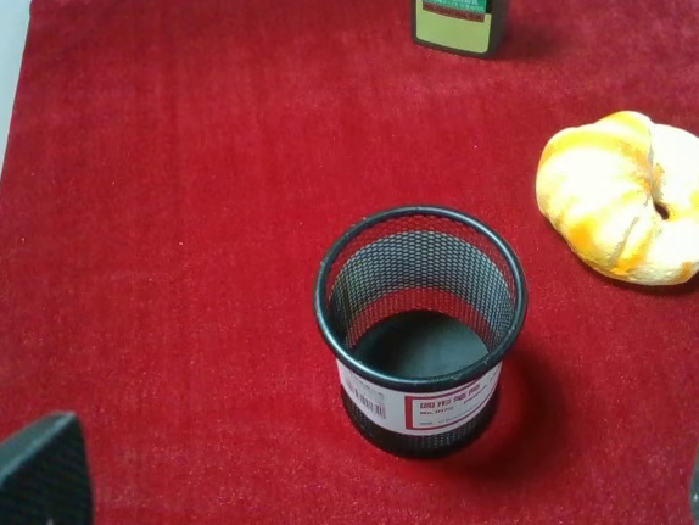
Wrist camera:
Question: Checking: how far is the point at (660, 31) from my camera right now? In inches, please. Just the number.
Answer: 20.8

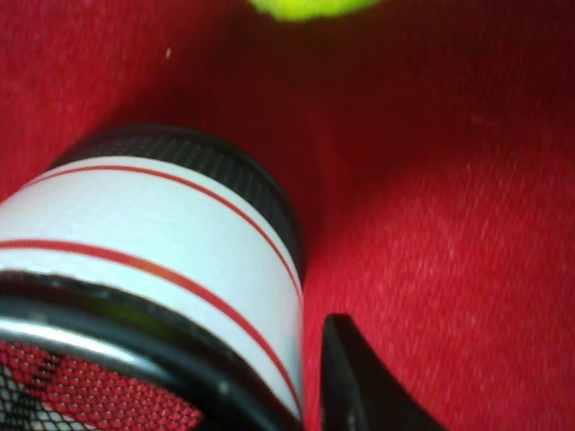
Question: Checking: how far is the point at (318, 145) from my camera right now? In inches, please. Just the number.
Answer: 7.0

